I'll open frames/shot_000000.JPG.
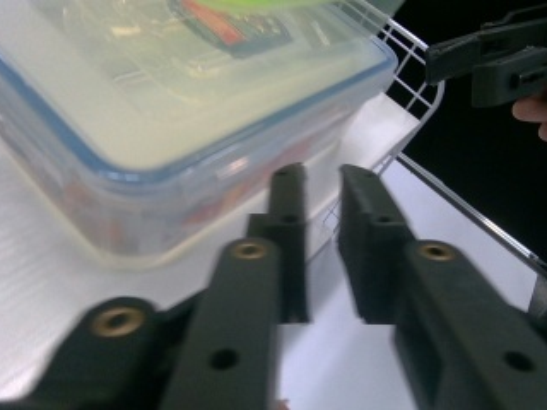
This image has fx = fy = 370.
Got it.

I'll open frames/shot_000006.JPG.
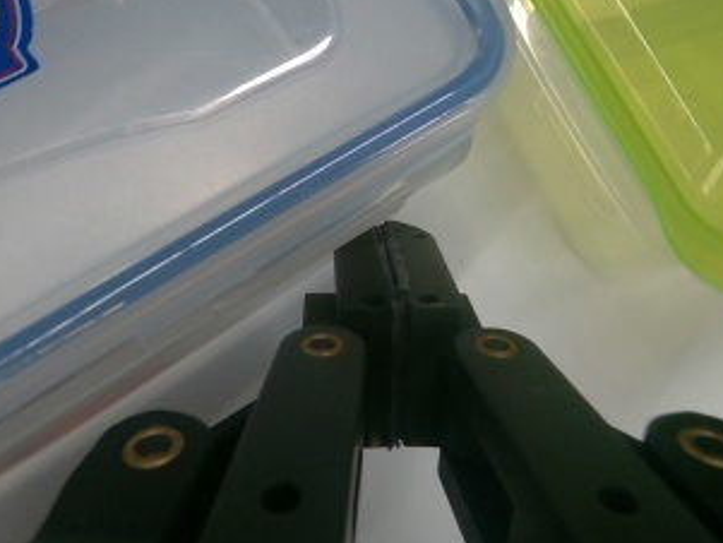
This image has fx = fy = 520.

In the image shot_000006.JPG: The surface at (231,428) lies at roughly 6.7 centimetres from the camera.
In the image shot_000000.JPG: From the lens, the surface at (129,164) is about 11.4 centimetres away.
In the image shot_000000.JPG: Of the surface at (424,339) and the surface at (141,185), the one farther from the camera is the surface at (141,185).
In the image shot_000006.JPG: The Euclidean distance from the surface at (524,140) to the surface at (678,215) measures 5.3 centimetres.
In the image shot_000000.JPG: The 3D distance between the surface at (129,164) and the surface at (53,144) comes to 2.4 centimetres.
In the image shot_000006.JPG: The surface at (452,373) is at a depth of 7.9 centimetres.
